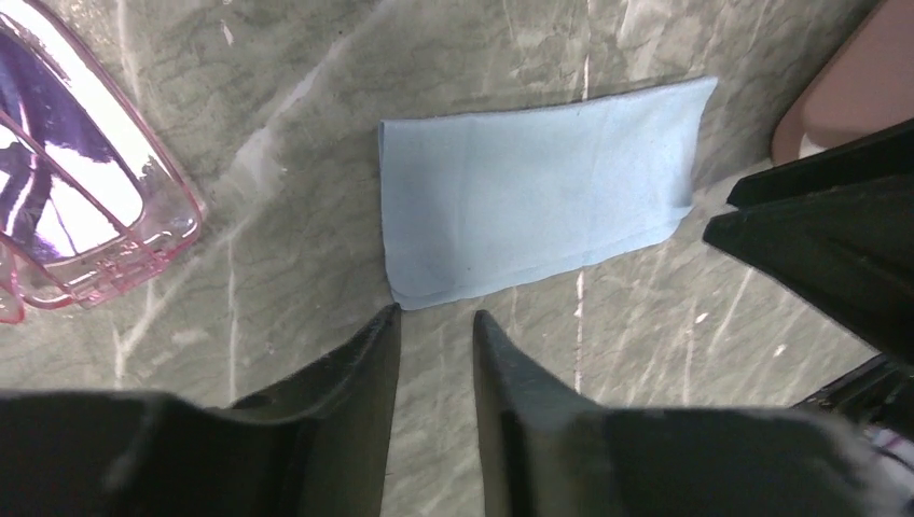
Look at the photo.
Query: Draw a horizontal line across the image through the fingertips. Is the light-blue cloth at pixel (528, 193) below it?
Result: No.
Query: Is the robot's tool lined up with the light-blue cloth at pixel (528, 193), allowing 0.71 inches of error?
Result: No.
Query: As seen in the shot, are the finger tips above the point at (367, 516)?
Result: Yes.
